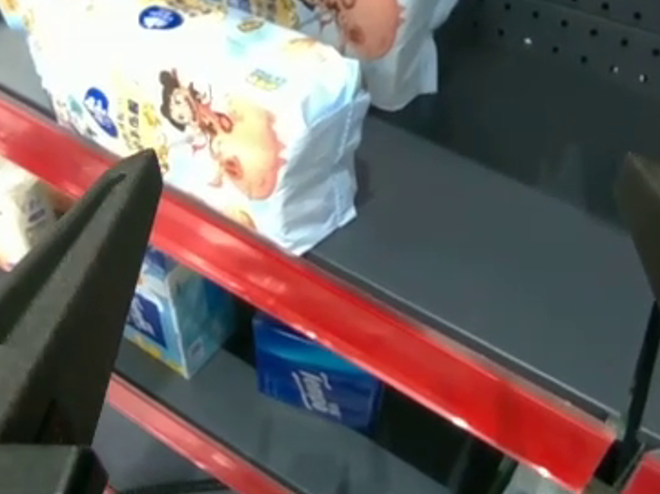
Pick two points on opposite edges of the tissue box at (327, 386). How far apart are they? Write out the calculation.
Actual size ≈ 14.9 cm
Edge pixels: (256, 349), (377, 413)
Size in pixels = sqrt((377 - 256)^2 + (413 - 349)^2) = 137 px
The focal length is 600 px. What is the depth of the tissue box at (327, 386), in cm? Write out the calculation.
Distance = focal length * actual size / size in pixels = 600 * 14.9 / 137 = 65.3 cm
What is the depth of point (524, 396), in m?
0.29
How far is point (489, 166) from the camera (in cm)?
41.3
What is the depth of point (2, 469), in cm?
6.0
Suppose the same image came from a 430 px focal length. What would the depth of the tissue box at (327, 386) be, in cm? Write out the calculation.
Distance = focal length * actual size / size in pixels = 430 * 14.9 / 137 = 46.8 cm
